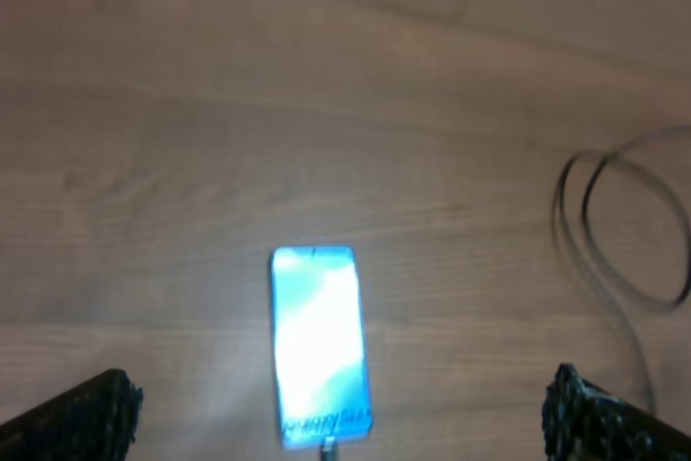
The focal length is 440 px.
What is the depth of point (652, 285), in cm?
51.1
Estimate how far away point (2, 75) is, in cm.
35.8
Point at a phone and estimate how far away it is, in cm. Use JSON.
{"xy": [317, 322], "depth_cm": 36.5}
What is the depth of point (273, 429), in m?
0.337
